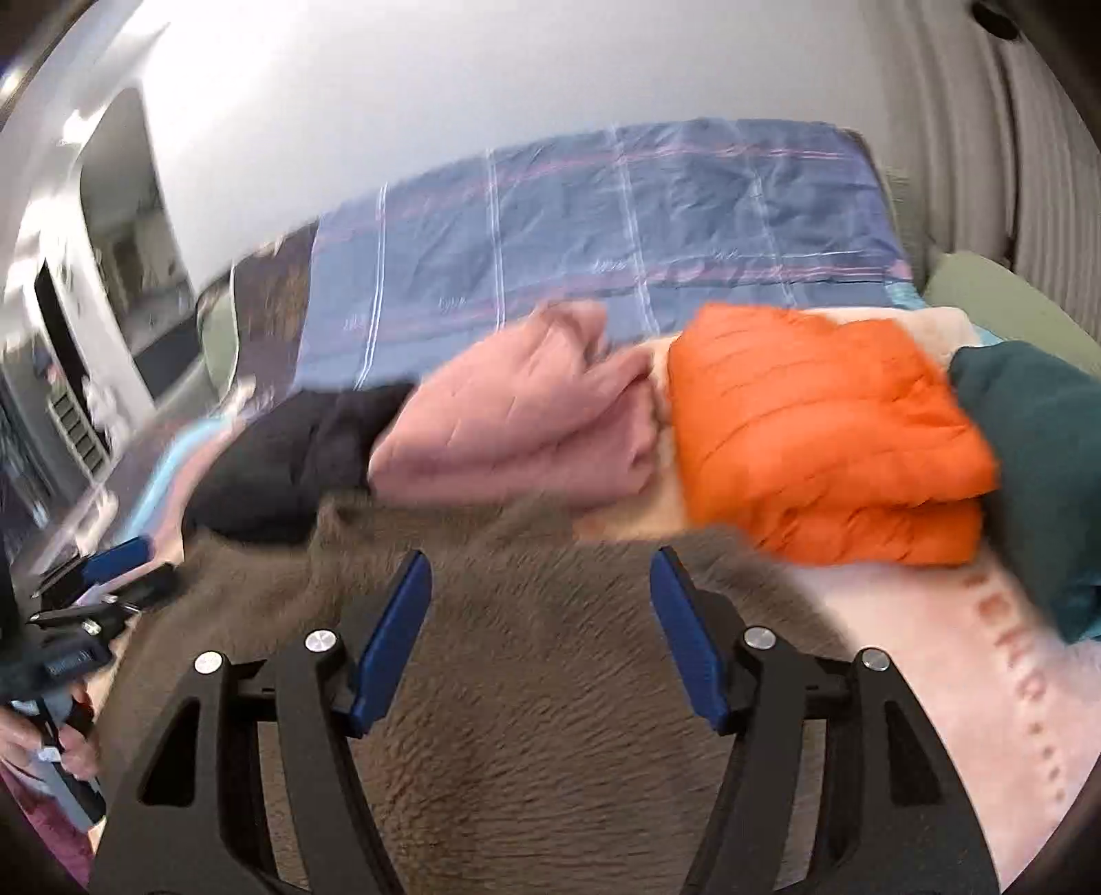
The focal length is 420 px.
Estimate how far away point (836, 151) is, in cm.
65.4
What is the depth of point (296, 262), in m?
1.005
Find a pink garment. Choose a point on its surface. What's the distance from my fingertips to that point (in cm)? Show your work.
Where the fingertips would meet: pixel (550, 564), depth ≈ 12.9 cm
Pink garment: pixel (533, 412), depth ≈ 29.3 cm
Forward = object depth − fingertip depth = 29.3 − 12.9 = 16.4 cm
Right of the fingertips ≈ -1.0 cm
Down from the fingertips ≈ -6.1 cm
Total distance = √(forward² + right² + down²) = √(16.4² + (-1.0)² + (-6.1)²) = 17.5 cm
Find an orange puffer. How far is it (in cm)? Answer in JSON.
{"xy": [827, 439], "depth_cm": 20.0}
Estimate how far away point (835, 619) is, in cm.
18.9
